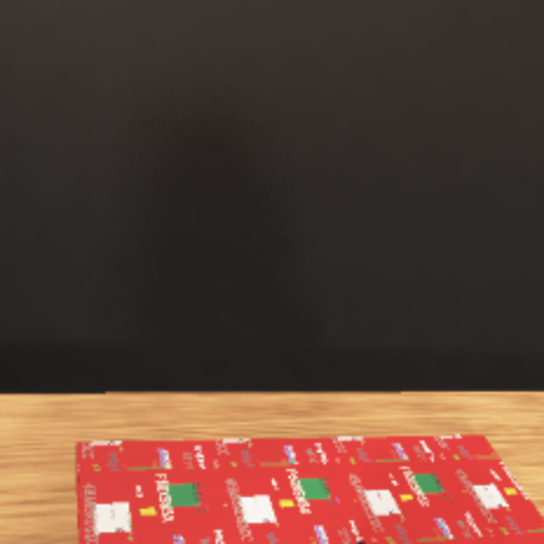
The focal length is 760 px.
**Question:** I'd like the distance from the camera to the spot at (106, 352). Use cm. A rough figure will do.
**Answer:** Approximately 87cm.

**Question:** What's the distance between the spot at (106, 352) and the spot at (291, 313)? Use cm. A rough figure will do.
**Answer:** About 21cm apart.

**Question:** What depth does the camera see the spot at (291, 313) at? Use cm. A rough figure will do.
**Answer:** The depth is 90cm.

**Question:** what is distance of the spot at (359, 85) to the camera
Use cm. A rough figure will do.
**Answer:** The camera is 81cm from the spot at (359, 85).

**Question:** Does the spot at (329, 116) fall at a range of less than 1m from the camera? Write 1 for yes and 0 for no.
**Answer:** 1

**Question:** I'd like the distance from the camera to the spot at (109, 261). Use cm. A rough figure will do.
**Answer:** The spot at (109, 261) sits about 83cm away.

